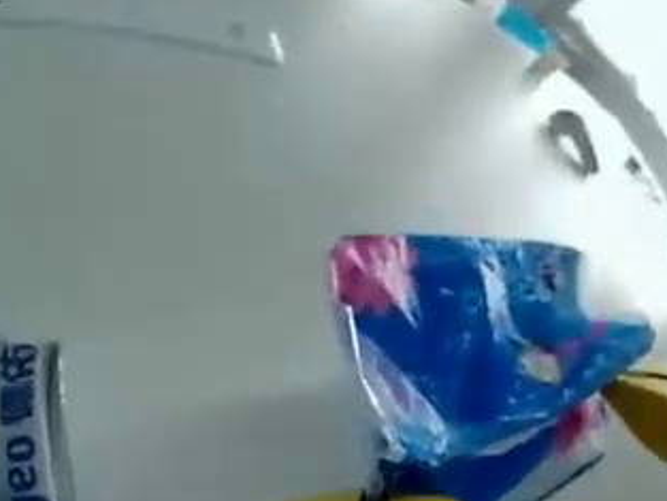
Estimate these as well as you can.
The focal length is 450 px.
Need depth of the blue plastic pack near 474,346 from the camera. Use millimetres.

I'd estimate 136 mm.

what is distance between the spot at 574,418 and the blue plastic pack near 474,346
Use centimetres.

I get 6.6 cm.

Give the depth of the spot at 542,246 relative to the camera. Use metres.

The depth is 0.174 m.

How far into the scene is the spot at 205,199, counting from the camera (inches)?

About 9.0 in from the camera.

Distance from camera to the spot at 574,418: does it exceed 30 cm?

No

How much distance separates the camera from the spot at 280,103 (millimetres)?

About 309 mm.

